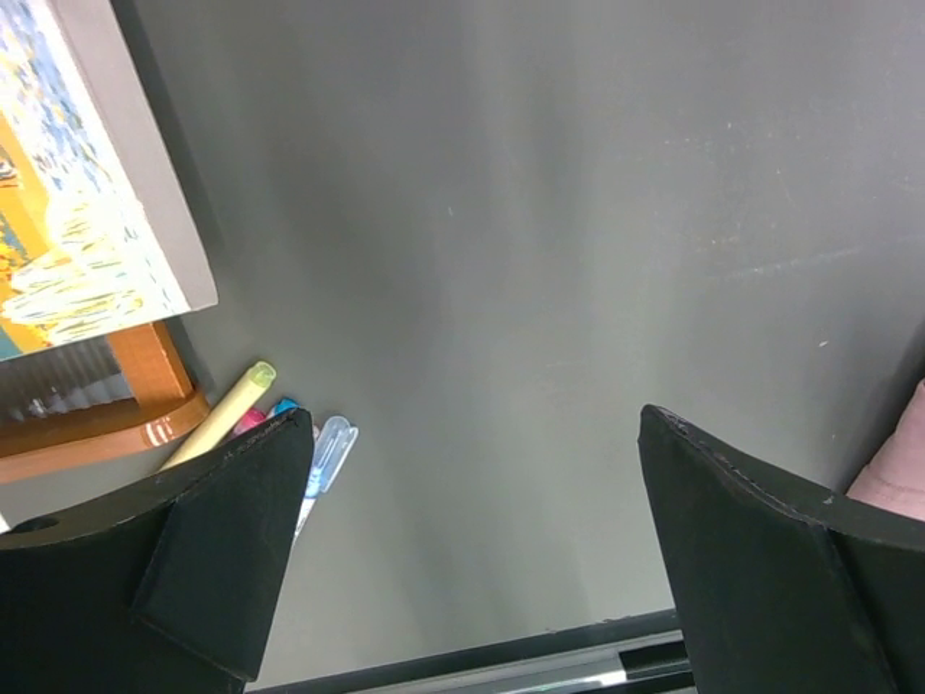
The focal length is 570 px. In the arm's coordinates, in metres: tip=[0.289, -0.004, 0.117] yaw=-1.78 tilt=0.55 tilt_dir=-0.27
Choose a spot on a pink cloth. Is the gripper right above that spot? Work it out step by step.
Pink cloth: at (891, 480)
Spot straight below the gripper: (467, 317)
Offset right in the picture ~ 0.203 m
Offset up in the picture ~ -0.082 m
Picture right, in the arm's axes = (cos(yaw), sin(yaw)) = (cos(-1.78), sin(-1.78)) = (-0.208, -0.978)
Picture up, in the arm's axes = (-sin(yaw), cos(yaw)) = (0.978, -0.208)
Move = offset right * picture right + offset up * picture up = 0.203 * (-0.208, -0.978) + (-0.082) * (0.978, -0.208) = (-0.122, -0.181) m
New position = tip + move = (0.289, -0.004) + (-0.122, -0.181) = (0.167, -0.185) m
Distance to move = sqrt((-0.122)**2 + (-0.181)**2) = 0.218 m
Lined up (within 0.02 m)? 0.218 >= 0.02, so no
